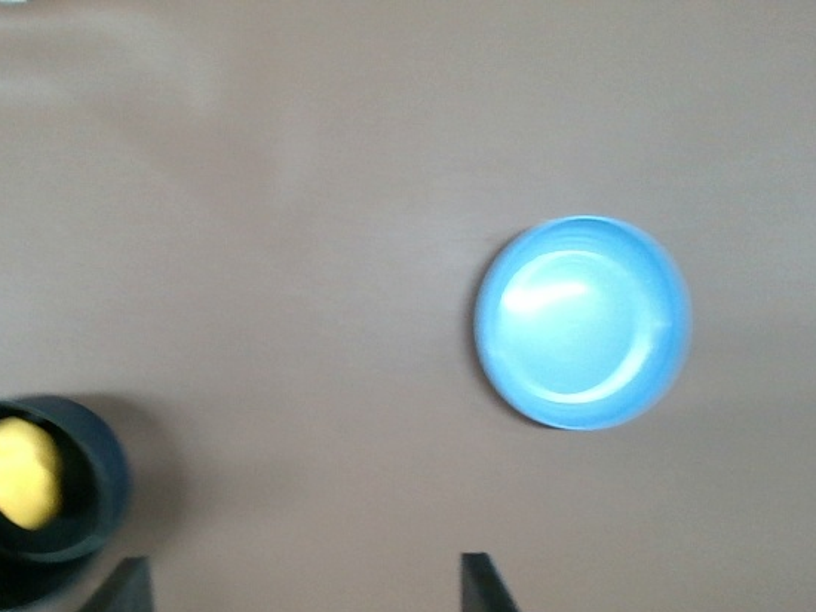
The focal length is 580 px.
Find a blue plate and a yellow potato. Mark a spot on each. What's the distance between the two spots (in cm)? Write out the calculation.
Blue plate: at (583, 308), depth ≈ 54.1 cm
Yellow potato: at (20, 452), depth ≈ 47.1 cm
Gap in the image plane ≈ 51.0 cm
Depth gap = 54.1 - 47.1 = 7.0 cm
Distance = √(gap in the image plane² + depth gap²) = √(51.0² + 7.0²) = 51.5 cm
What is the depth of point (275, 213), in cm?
52.7
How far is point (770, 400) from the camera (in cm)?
56.6
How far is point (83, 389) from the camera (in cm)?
52.2
